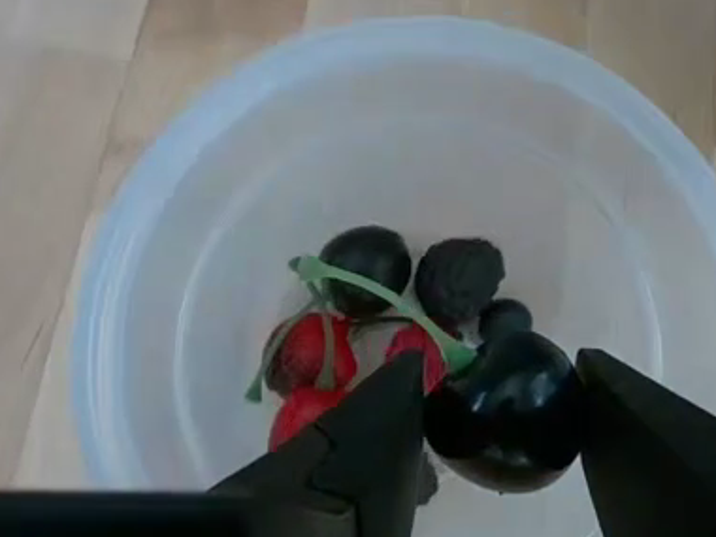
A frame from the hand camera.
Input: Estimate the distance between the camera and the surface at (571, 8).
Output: 19.7 centimetres
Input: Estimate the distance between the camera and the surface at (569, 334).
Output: 17.1 centimetres
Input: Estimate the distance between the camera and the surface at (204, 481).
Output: 15.8 centimetres
